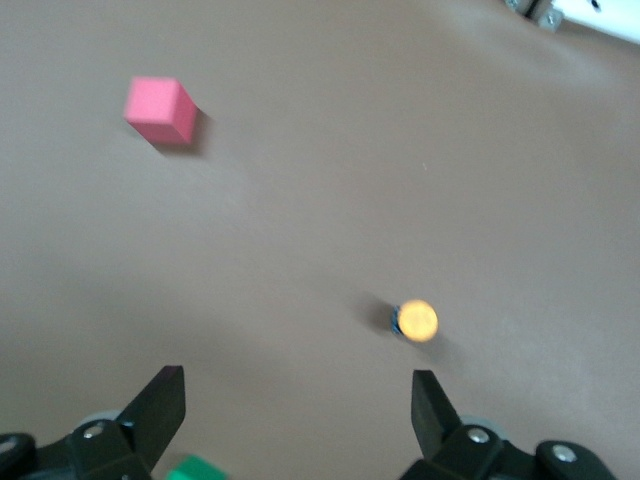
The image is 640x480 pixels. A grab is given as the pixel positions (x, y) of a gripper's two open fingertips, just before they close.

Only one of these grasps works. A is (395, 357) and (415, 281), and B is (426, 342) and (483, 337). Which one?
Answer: A

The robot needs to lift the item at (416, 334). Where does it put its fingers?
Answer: [[408, 293], [417, 350]]

